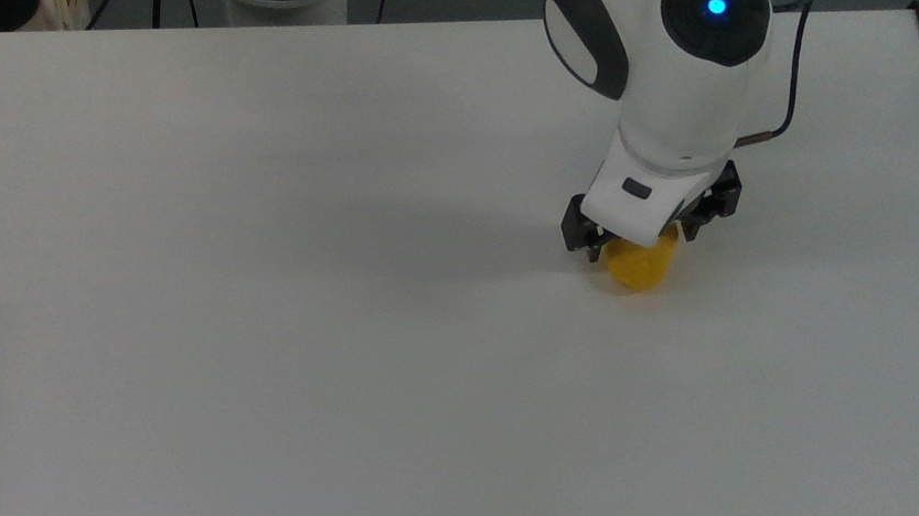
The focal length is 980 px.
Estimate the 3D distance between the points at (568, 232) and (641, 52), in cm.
26.7
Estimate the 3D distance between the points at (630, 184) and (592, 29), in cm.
12.4
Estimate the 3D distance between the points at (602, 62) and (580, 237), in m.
0.221
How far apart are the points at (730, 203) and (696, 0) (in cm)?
29.2
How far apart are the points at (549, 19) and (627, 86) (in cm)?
8.0
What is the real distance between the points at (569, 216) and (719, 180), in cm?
13.0
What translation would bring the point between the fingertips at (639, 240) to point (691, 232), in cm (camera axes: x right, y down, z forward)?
4.2, -0.5, -2.3
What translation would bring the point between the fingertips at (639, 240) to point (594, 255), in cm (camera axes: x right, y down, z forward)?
-4.7, 1.6, -1.5
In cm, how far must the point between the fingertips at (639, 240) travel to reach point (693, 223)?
5.4
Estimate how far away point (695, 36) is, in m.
0.618
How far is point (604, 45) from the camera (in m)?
0.680
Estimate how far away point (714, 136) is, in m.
0.698
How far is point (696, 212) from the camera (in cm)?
87.9
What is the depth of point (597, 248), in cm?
92.0
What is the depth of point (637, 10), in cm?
64.6
